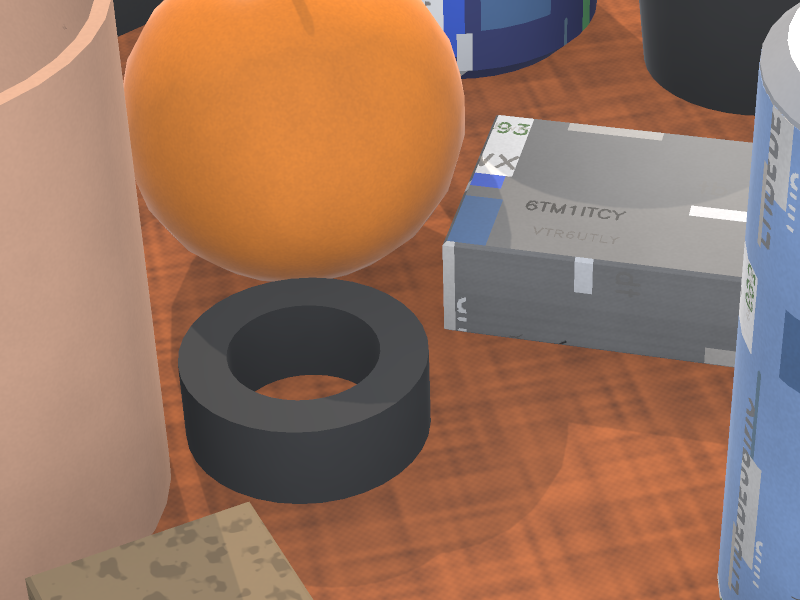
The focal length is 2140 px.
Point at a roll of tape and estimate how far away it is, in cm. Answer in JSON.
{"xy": [313, 432], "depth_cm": 42.4}
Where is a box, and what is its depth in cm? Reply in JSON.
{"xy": [601, 240], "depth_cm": 46.5}
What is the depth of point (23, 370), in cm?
37.8
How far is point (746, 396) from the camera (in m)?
0.367
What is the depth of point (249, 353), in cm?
45.8
